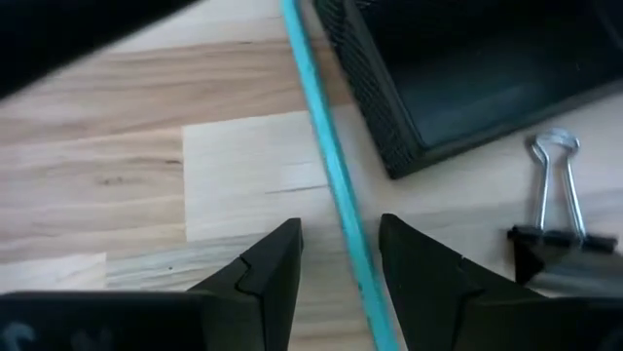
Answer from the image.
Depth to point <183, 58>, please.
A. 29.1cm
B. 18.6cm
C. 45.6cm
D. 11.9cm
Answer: D
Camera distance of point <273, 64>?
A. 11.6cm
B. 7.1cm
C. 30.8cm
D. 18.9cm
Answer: A
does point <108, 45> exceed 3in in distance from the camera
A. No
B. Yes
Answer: B
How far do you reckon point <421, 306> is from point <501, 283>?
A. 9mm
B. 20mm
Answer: B
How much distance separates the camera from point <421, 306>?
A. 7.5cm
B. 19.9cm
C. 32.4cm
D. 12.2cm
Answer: A
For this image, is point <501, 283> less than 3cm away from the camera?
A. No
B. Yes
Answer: A
